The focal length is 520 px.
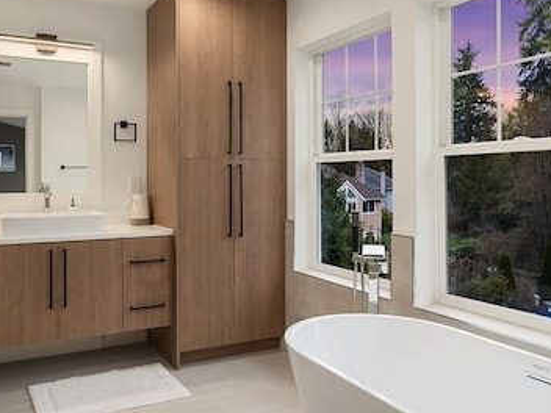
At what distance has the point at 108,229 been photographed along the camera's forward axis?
3.52 meters

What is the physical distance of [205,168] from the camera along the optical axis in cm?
347

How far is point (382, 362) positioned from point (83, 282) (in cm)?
182

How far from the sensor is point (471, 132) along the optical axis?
274 centimetres

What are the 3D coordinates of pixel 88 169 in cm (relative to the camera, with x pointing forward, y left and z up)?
(370, 137, 27)

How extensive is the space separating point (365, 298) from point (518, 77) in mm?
1373

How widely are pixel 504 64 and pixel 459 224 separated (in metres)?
0.80

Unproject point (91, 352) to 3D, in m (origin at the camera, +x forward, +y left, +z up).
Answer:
(3.69, 1.35, -1.07)

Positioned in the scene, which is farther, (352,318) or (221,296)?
(221,296)

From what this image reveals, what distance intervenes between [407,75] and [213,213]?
149 cm

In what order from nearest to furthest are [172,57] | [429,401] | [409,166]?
[429,401] < [409,166] < [172,57]

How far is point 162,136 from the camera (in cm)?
360

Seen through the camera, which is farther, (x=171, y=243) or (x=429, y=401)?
(x=171, y=243)

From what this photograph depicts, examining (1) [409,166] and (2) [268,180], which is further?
(2) [268,180]

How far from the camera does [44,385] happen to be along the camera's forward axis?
3050 millimetres

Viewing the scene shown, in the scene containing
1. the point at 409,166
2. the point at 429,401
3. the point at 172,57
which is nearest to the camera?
the point at 429,401

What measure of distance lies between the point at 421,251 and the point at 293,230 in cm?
109

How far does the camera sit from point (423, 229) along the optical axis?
2.84 metres

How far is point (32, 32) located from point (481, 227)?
10.3 ft

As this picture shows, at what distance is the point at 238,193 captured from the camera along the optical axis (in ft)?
11.8

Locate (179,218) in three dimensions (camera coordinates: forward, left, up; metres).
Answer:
(3.39, 0.64, -0.08)

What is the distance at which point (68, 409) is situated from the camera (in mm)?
2747

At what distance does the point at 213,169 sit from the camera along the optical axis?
11.5 feet
